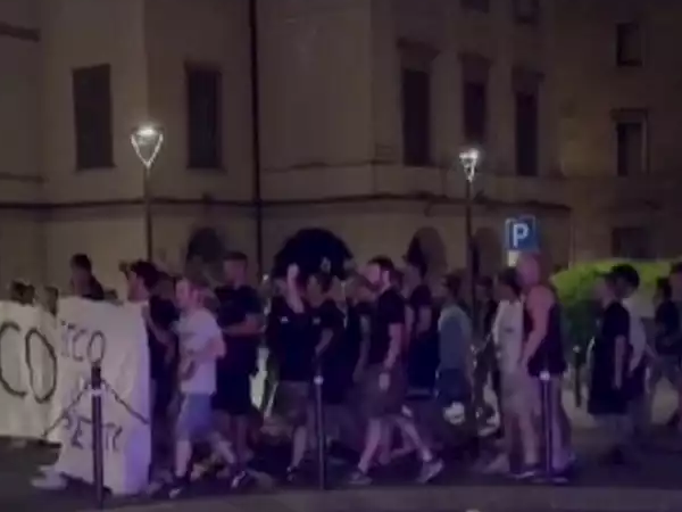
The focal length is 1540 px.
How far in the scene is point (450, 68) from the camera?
4004 cm

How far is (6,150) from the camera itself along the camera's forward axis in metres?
36.7

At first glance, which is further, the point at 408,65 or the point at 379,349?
the point at 408,65

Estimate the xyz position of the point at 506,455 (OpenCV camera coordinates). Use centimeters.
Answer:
(157, 190, 1467)

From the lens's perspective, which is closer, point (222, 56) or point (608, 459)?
point (608, 459)

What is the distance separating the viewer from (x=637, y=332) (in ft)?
47.7

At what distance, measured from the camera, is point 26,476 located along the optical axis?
1526cm

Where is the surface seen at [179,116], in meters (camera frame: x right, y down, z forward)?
(-3.89, -3.34, 37.04)

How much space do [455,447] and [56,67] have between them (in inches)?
947

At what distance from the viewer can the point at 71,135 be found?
122 feet

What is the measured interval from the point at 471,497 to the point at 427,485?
62 centimetres

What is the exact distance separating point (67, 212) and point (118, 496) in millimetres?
24289

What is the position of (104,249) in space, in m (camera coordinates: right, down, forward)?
(-5.66, -0.15, 36.76)

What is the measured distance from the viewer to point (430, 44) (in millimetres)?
39074

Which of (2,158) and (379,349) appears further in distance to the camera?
(2,158)

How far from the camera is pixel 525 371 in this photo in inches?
548

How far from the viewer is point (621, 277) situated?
1420 centimetres

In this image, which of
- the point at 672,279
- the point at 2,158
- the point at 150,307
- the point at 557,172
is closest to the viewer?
the point at 150,307

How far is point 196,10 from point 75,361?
78.5 feet

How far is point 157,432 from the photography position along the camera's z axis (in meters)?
14.2

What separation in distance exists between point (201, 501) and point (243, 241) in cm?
2594

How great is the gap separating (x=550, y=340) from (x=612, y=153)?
128ft

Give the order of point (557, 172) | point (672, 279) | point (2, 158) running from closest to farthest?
point (672, 279), point (2, 158), point (557, 172)
